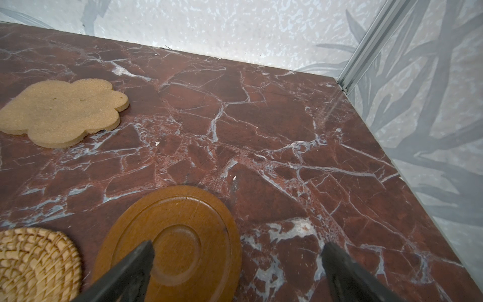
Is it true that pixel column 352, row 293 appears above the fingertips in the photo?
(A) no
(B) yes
A
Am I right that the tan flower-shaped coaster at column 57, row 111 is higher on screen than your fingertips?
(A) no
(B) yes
B
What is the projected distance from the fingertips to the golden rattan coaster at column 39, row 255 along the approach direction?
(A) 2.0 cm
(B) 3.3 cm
A
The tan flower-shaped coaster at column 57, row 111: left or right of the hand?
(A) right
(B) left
B
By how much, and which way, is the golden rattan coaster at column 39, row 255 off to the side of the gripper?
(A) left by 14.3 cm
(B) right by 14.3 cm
A
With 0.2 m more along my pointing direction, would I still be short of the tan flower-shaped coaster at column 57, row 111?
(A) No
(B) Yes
A
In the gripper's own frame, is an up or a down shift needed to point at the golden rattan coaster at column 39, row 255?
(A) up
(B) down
B
